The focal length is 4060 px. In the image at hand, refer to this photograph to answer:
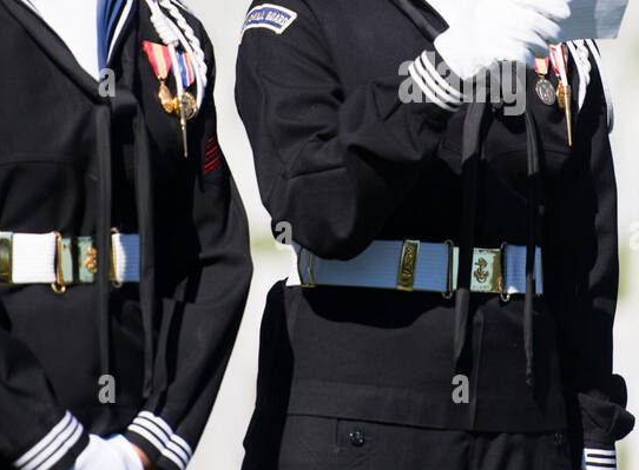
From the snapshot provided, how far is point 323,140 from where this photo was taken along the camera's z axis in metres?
7.57

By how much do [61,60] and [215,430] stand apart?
5.00 meters

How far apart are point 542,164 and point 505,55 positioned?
632 mm

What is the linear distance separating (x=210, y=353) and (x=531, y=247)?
2.21 ft

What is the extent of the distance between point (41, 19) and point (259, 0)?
2.22 feet

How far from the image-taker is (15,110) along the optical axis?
7.42 meters

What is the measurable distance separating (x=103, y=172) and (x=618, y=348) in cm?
997

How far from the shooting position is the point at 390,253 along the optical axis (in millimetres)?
7733

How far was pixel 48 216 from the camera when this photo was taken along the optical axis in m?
7.43

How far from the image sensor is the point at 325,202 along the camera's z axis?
24.2ft

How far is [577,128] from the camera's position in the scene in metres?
8.17

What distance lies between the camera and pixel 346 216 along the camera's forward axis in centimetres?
735

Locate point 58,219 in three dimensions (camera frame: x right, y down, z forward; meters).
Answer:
(-0.48, -0.03, 7.44)

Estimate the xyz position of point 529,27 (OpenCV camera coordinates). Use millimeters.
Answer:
(380, -375, 7324)

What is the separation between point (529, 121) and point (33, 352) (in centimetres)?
113

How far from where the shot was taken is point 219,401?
41.2 ft

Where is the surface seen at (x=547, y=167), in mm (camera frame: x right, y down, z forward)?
(448, -132, 7969)

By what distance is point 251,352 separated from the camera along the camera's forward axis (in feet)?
43.6
